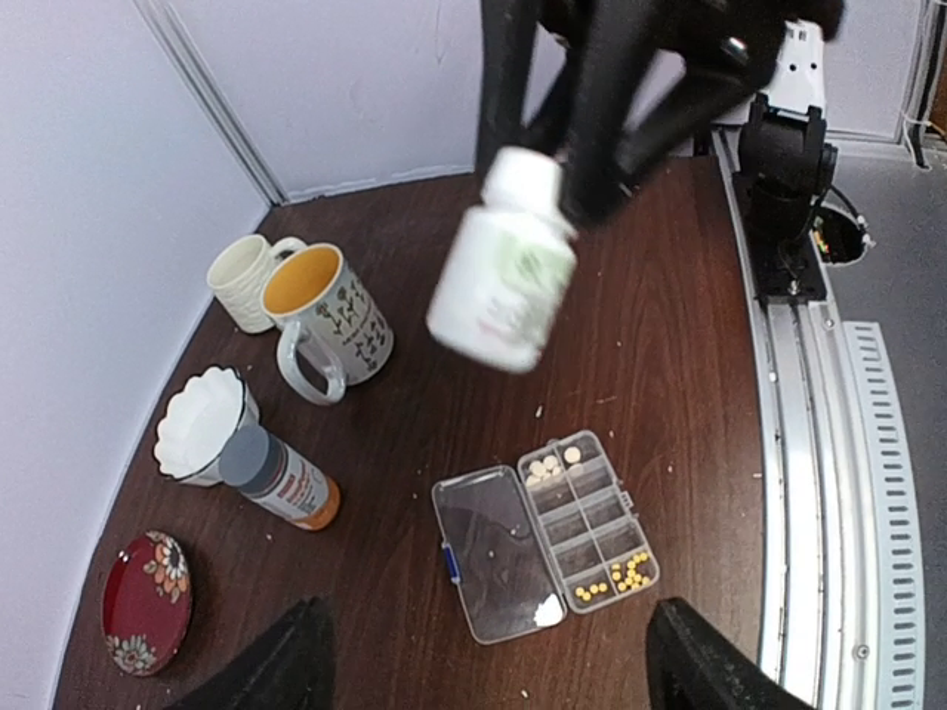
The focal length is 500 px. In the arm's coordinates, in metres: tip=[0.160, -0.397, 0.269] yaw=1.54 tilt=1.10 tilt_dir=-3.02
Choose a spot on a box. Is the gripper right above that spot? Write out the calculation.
Box: at (591, 521)
Where the gripper would land: (597, 671)
Offset right in the image ≈ 0.003 m
Offset up in the image ≈ 0.107 m
Image right, in the arm's axes = (cos(yaw), sin(yaw)) = (cos(1.54), sin(1.54)) = (0.031, 1.000)
Image up, in the arm's axes = (-sin(yaw), cos(yaw)) = (-1.000, 0.031)
Move = offset right × image right + offset up × image up = 0.003 × (0.031, 1.000) + 0.107 × (-1.000, 0.031) = (-0.107, 0.006) m
Goal = tip + move = (0.160, -0.397) + (-0.107, 0.006) = (0.053, -0.391) m
Distance to move = √((-0.107)² + 0.006²) = 0.107 m
Lined up (within 0.02 m)? 0.107 ≥ 0.02, so no
